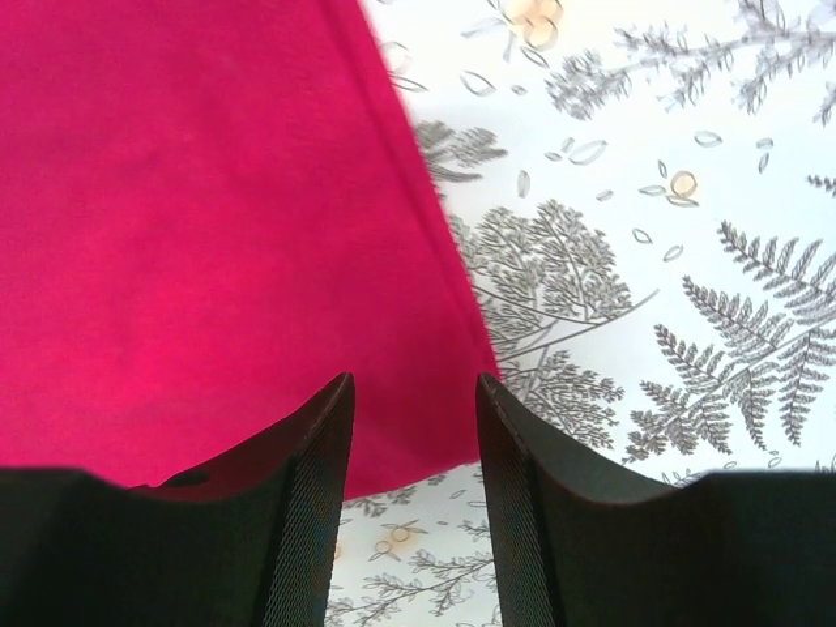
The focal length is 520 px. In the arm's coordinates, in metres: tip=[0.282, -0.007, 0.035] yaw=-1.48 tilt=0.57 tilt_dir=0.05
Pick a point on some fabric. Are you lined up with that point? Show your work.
Fabric: pixel (225, 235)
Where the gripper would land: (413, 356)
Error right in the image: about -0.057 m
Error up in the image: about 0.040 m
Image right, in the arm's axes = (cos(yaw), sin(yaw)) = (cos(-1.48), sin(-1.48)) = (0.091, -0.996)
Image up, in the arm's axes = (-sin(yaw), cos(yaw)) = (0.996, 0.091)
Move = error right * image right + error up * image up = -0.057 * (0.091, -0.996) + 0.040 * (0.996, 0.091) = (0.035, 0.060) m
Goal = tip + move = (0.282, -0.007) + (0.035, 0.060) = (0.317, 0.053) m
Distance to move = sqrt(0.035^2 + 0.060^2) = 0.069 m
Lined up (within 0.02 m)? 0.069 >= 0.02, so no
